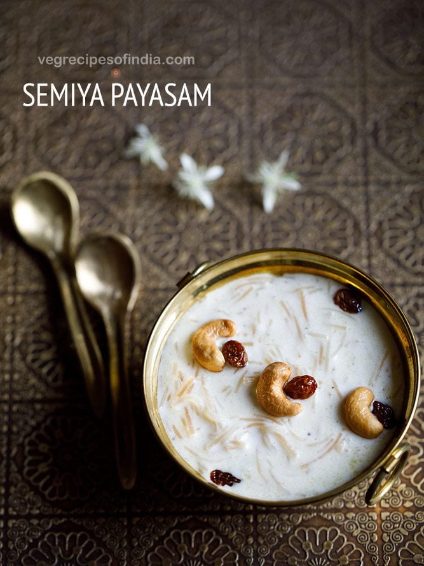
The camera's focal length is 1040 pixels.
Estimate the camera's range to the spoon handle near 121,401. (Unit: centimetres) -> 51.5
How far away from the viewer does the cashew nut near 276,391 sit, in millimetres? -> 468
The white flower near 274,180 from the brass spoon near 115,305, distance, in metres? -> 0.106
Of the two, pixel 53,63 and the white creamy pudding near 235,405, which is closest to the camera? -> white creamy pudding near 235,405
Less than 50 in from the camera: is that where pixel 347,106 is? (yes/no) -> yes
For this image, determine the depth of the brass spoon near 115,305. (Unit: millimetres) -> 533
